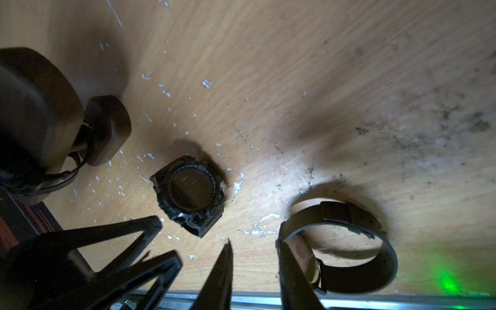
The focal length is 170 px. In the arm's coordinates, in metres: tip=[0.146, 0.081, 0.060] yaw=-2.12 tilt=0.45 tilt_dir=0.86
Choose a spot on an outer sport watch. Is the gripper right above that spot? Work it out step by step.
Outer sport watch: pixel (186, 182)
Where the gripper would land: (281, 195)
Offset right in the picture ≈ -0.074 m
Offset up in the picture ≈ 0.008 m
Picture right, in the arm's axes = (cos(yaw), sin(yaw)) = (cos(-2.12), sin(-2.12)) = (-0.522, -0.853)
Picture up, in the arm's axes = (-sin(yaw), cos(yaw)) = (0.853, -0.522)
Move = offset right × picture right + offset up × picture up = -0.074 × (-0.522, -0.853) + 0.008 × (0.853, -0.522) = (0.045, 0.059) m
New position = tip + move = (0.146, 0.081) + (0.045, 0.059) = (0.191, 0.140) m
Distance to move = √(0.045² + 0.059²) = 0.074 m
Lined up (within 0.02 m)? 0.074 ≥ 0.02, so no
